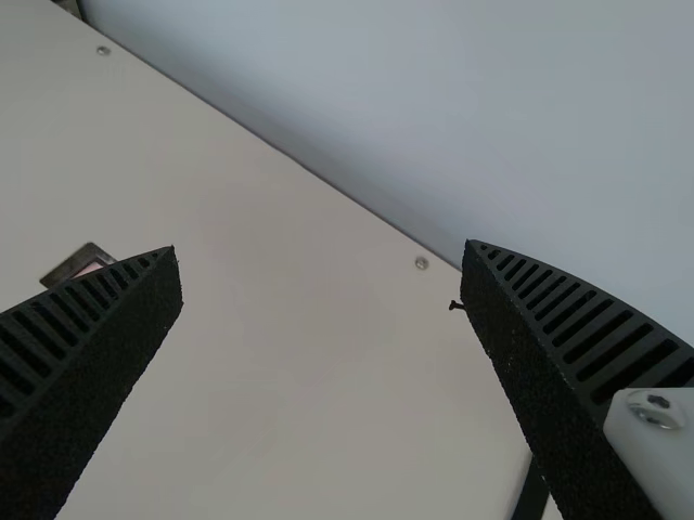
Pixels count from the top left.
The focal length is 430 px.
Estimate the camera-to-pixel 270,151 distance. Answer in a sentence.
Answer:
Pixel 270,151 appears at a camera distance of 0.468 m.
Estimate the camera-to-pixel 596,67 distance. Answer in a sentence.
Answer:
Pixel 596,67 appears at a camera distance of 0.291 m.
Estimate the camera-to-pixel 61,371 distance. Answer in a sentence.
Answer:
Pixel 61,371 appears at a camera distance of 0.072 m.
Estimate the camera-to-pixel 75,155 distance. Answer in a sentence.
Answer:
Pixel 75,155 appears at a camera distance of 0.417 m.
